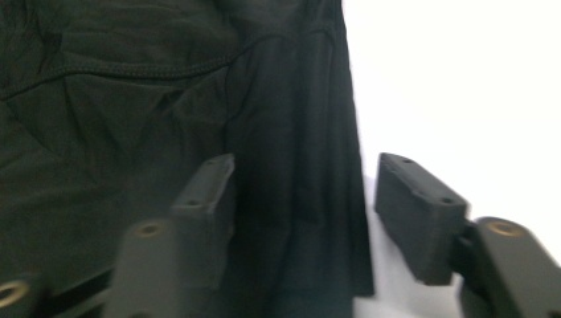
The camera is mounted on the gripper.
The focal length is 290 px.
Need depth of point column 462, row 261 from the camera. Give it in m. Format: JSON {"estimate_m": 0.067}
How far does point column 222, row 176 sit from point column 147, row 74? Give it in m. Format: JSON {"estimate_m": 0.114}
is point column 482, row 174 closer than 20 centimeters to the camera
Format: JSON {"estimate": true}
